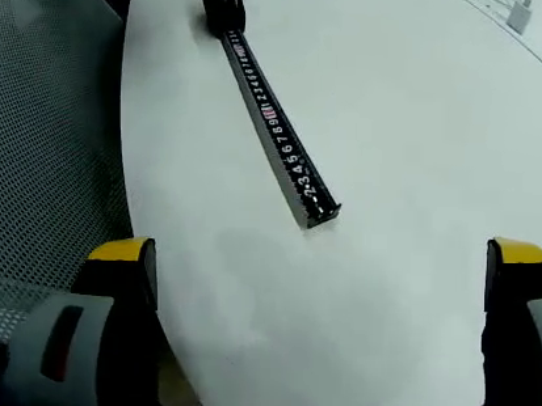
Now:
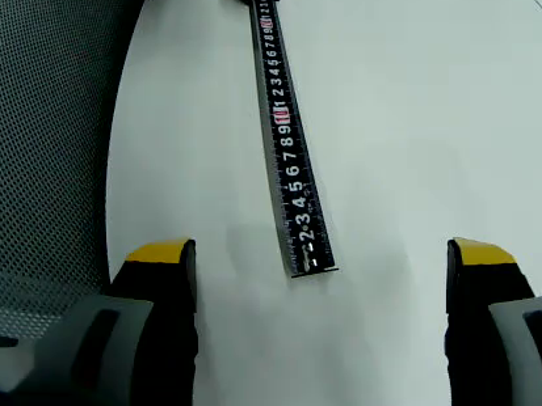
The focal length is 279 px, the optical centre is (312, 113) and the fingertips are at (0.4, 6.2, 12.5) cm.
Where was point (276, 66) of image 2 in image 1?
[255, 79]
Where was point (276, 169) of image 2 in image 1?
[275, 149]
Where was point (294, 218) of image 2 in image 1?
[297, 180]
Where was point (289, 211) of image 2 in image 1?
[292, 176]
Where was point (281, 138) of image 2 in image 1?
[272, 128]
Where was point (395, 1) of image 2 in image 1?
[338, 20]
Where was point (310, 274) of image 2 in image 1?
[320, 222]
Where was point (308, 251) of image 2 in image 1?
[314, 202]
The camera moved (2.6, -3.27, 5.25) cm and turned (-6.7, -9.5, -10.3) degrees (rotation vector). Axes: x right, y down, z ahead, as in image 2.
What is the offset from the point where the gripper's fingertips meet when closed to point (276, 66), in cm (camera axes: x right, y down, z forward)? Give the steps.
Match in image 1: (255, 79)
Lens distortion: small
Corrected for the turn = (255, 79) rotated by (6.7, 9.5, 10.3) degrees = (311, 41)
Disparity in x = 311 − 276 = 35 px
Pixels from centre = 311 − 312 = -1 px
Depth = (focal length × move right − pixels from centre × move ahead) ÷ disparity = (279 × 2.6 − (-1) × 5.25) ÷ 35 = (725.4 − (-5.25)) ÷ 35 = 730.65 ÷ 35 = 20.9 cm
Right of the camera = (x − centre x) × depth ÷ focal length = (276 − 312) × 20.9 ÷ 279 = -2.7 cm
Down from the camera = (y − centre y) × depth ÷ focal length = (66 − 113) × 20.9 ÷ 279 = -3.5 cm
Offset = (right, down, depth) − fingertips = (-2.7, -3.5, 20.9) − (0.4, 6.2, 12.5) = (-3.1, -9.7, 8.4) cm
Would closing now pinch that exact spot? no
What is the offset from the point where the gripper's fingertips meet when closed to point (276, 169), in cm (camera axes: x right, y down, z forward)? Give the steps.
Match in image 1: (275, 149)
Lens distortion: small
Corrected for the turn = (275, 149) rotated by (6.7, 9.5, 10.3) degrees = (319, 113)
Disparity in y = 113 − 169 = -56 px
Pixels from centre = 113 − 113 = 0 px
Depth = (focal length × move down − pixels from centre × move ahead) ÷ disparity = (279 × (-3.27) − 0 × 5.25) ÷ (-56) = (-912.33 − 0) ÷ (-56) = -912.33 ÷ (-56) = 16.3 cm
Right of the camera ≈ -2.2 cm
Down from the camera ≈ 3.4 cm
Offset = (right, down, depth) − fingertips = (-2.2, 3.4, 16.3) − (0.4, 6.2, 12.5) = (-2.6, -2.8, 3.8) cm
Would closing now pinch that exact spot? no
